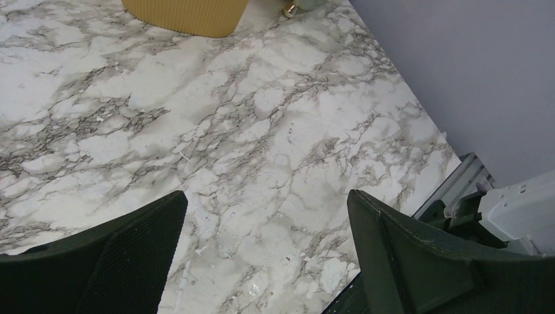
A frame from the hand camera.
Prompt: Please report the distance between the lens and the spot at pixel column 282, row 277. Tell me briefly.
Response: 412 mm from the camera.

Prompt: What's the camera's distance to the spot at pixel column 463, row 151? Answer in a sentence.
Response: I'd estimate 716 mm.

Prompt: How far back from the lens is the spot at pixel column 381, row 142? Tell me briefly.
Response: Maybe 595 mm.

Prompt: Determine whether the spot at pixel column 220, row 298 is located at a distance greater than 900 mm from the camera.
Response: Nope

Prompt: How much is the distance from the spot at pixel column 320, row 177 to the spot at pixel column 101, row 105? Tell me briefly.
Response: Approximately 353 mm.

